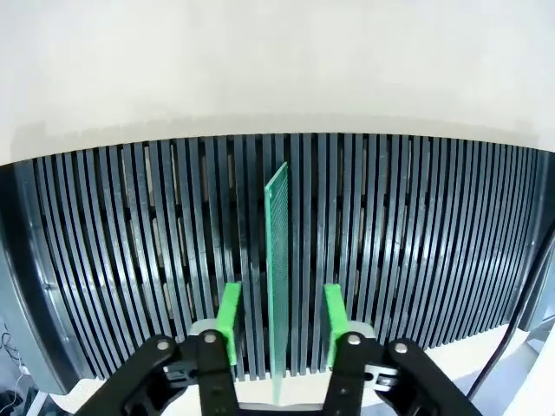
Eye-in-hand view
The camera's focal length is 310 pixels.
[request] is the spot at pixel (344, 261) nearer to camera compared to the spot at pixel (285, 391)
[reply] yes
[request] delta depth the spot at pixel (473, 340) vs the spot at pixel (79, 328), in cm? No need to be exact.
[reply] 9
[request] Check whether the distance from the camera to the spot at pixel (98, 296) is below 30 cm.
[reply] yes
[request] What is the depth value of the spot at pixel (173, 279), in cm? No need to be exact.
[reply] 19
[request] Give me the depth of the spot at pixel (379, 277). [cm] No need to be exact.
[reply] 21
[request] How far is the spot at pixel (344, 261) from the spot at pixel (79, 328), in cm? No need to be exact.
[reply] 20
